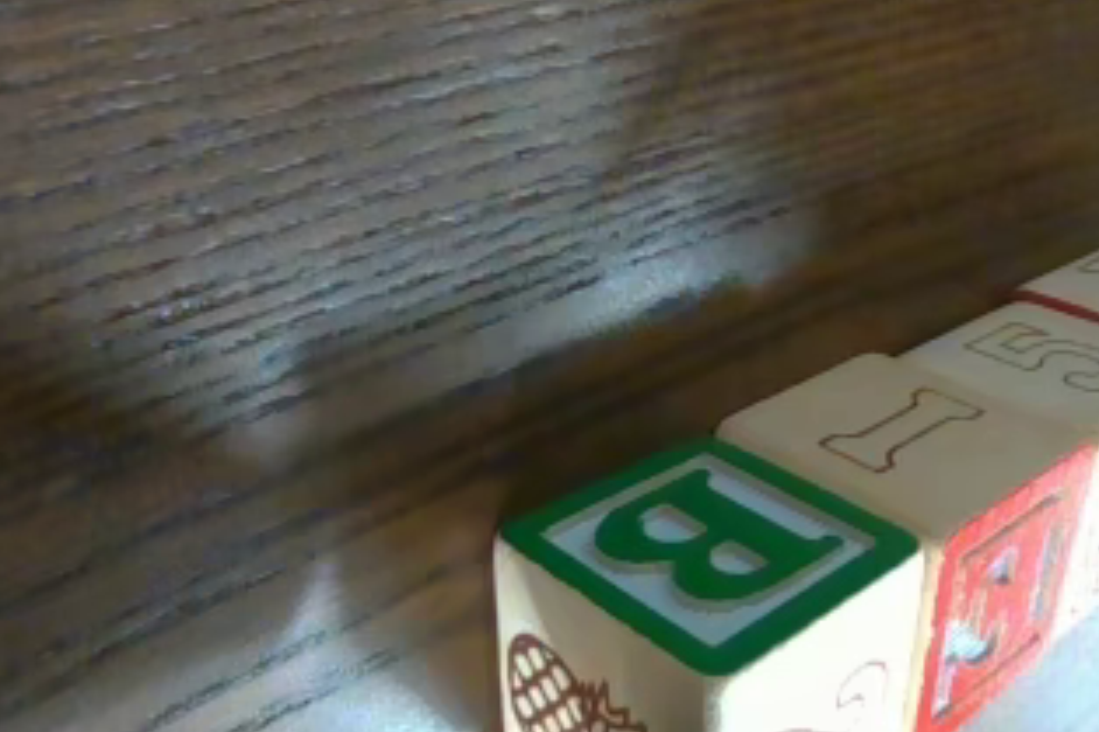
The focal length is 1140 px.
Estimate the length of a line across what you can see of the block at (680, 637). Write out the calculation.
Real size ≈ 4.2 cm
Endpoints: (494, 568), (898, 718)
Size in pixels = √((898 − 494)² + (718 − 568)²) = 431 px
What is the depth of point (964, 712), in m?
0.125
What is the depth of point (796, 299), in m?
0.128
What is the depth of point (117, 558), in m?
0.084
